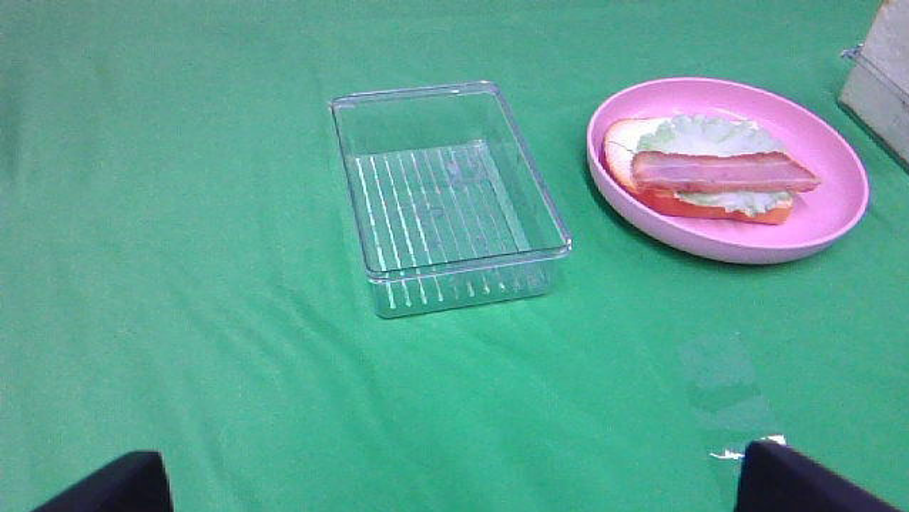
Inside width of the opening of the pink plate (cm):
19.9
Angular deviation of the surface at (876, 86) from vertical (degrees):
9
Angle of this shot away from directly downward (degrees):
44
